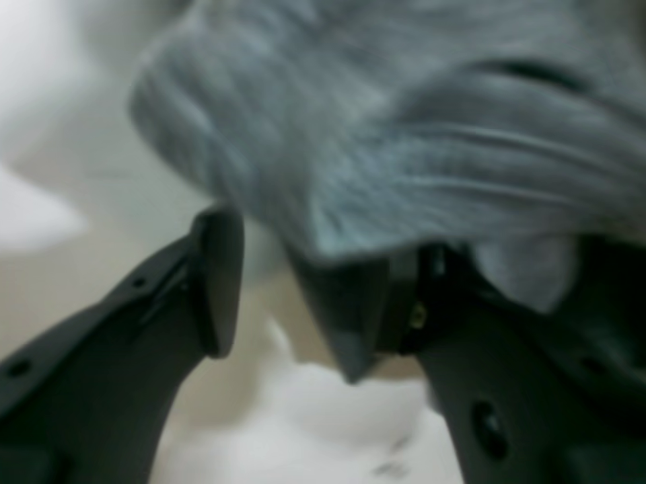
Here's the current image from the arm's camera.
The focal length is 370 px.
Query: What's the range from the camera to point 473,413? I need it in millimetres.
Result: Depth: 75 millimetres.
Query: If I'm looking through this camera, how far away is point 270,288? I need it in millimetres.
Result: The camera is 130 millimetres from point 270,288.
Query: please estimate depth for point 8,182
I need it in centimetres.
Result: The depth is 11.0 centimetres.
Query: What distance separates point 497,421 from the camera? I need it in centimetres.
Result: It's about 6.8 centimetres away.
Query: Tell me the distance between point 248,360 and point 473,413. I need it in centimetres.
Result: Around 8.2 centimetres, point to point.
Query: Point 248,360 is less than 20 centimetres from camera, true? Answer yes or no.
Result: yes
